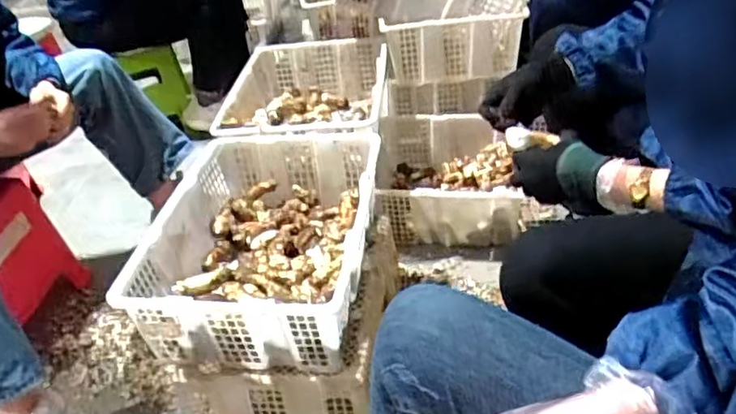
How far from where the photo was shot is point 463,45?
4.792 feet

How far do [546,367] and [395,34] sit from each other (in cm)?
107.8

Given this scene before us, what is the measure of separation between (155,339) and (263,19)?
1.92 metres

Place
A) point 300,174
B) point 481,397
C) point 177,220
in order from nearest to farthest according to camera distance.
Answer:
1. point 481,397
2. point 177,220
3. point 300,174

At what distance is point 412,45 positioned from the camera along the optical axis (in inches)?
57.79

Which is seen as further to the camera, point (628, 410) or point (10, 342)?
point (10, 342)

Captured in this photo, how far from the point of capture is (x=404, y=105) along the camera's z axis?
1.56m

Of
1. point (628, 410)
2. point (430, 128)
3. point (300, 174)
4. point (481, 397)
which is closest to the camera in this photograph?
point (628, 410)

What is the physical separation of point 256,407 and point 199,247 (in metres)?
0.32

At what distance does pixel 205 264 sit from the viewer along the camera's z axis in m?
1.12

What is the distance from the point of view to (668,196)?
69.2 centimetres

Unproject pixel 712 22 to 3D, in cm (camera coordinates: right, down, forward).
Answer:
(30.7, -16.4, 54.9)

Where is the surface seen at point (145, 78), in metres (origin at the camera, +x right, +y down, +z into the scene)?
(-0.799, -0.461, 2.214)

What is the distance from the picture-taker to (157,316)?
89.4cm

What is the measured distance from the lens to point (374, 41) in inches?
64.21

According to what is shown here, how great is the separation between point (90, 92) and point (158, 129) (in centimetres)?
18.4

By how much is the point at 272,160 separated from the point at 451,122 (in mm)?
523

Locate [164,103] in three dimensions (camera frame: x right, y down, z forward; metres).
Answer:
(-0.814, -0.414, 2.472)

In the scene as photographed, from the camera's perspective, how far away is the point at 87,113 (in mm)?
1246

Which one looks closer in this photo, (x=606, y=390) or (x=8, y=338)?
(x=606, y=390)

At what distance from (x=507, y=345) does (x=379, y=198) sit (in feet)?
2.44

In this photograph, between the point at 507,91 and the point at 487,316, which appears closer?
the point at 487,316

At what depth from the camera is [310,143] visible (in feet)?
3.98
